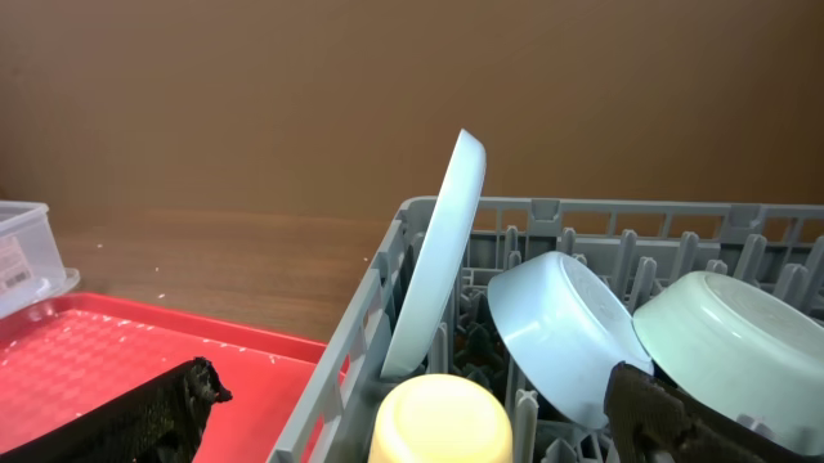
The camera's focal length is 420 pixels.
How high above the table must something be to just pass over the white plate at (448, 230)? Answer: It reaches 20.2 centimeters.
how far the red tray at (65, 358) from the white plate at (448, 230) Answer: roughly 40.2 centimeters
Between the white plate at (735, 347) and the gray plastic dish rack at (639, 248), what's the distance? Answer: It's about 20.2 centimeters.
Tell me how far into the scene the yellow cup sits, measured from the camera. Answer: 17.5 centimeters, roughly.
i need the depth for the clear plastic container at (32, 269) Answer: Its depth is about 47.1 centimeters.
